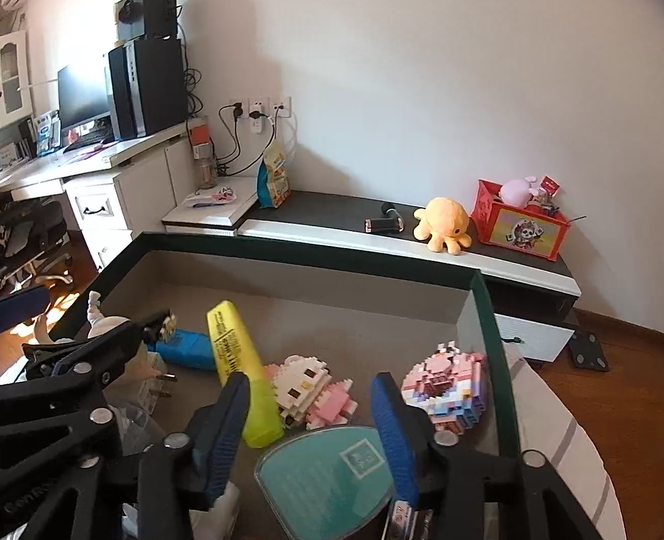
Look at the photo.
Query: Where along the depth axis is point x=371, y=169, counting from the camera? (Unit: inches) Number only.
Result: 45.6
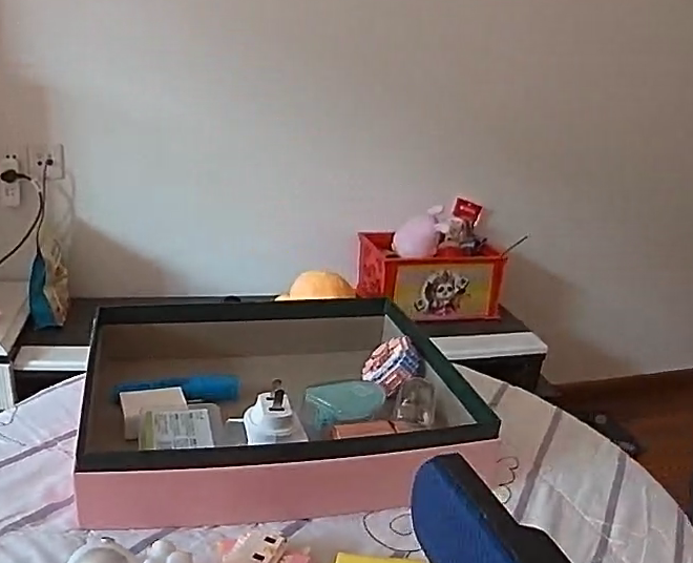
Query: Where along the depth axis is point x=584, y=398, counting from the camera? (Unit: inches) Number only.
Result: 80.0
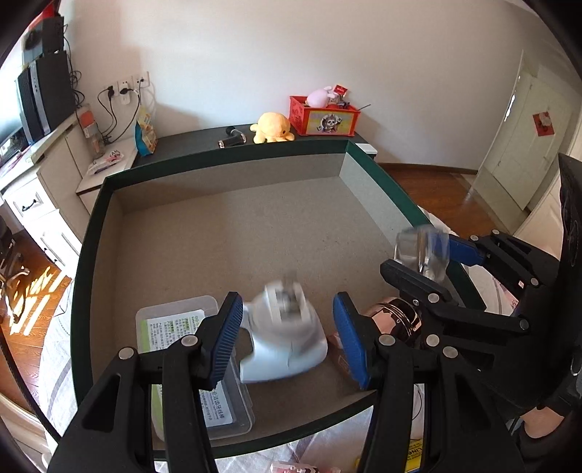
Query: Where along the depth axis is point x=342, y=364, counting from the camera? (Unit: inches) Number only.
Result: 5.3
